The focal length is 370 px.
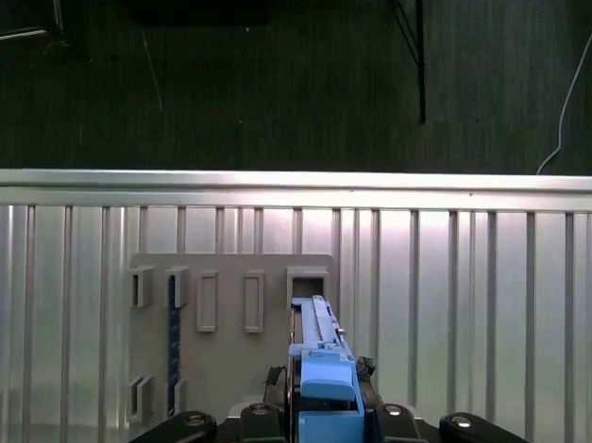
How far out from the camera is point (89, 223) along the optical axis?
381 mm

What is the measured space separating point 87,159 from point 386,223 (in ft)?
3.739

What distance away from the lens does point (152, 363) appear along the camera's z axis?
1.211 ft

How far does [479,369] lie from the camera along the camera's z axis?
37.6 centimetres

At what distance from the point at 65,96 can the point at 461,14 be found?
4.282 feet

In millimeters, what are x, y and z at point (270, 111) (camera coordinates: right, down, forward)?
(-81, -347, 1183)

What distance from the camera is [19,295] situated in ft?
1.250

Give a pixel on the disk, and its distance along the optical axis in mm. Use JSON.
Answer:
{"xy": [318, 357], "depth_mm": 138}

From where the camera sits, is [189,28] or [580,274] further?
[189,28]

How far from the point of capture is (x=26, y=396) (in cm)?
37.9

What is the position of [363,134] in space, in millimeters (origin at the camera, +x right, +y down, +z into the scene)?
(213, -274, 1176)

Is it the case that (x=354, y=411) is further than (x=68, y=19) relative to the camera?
No

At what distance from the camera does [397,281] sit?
1.243 ft

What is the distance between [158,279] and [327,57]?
1030 mm

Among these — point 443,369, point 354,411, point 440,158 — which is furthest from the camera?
point 440,158

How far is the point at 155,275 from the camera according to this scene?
1.209 feet

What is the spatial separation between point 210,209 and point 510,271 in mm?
312

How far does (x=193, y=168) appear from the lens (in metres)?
1.190
